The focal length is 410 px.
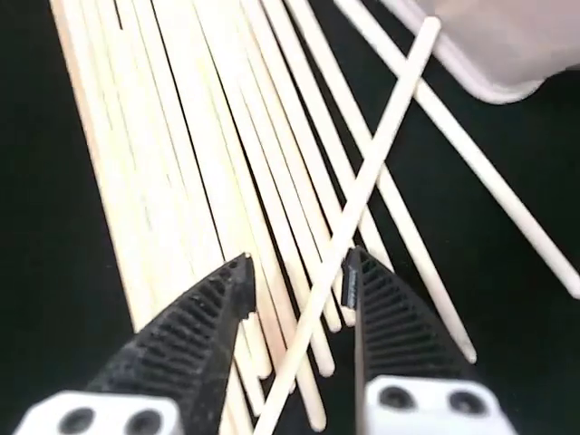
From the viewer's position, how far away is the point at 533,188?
0.480 feet

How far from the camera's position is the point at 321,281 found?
141 mm

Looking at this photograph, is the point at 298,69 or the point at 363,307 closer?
the point at 363,307

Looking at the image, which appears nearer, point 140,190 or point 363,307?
point 363,307

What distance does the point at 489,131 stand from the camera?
14.4 cm

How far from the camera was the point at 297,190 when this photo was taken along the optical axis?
0.140 meters

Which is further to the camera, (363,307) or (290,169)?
(290,169)

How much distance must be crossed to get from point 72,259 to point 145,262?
2.4 cm

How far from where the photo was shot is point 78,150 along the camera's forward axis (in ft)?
0.450

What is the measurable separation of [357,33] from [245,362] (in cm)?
11.9

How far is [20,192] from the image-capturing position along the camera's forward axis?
137mm

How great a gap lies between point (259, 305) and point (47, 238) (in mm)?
75

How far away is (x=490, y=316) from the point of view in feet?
0.485

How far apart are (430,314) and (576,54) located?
0.254 feet

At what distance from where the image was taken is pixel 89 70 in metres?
0.135

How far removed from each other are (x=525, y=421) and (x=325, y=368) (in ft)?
0.254

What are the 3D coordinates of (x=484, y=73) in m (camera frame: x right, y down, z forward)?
(0.067, -0.046, 0.139)

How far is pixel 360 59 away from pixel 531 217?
8.2 centimetres

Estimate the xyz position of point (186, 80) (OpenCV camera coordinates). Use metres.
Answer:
(-0.033, -0.044, 0.137)

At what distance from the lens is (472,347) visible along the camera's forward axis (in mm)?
147

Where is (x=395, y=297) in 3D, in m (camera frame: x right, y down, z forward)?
(0.029, 0.023, 0.108)
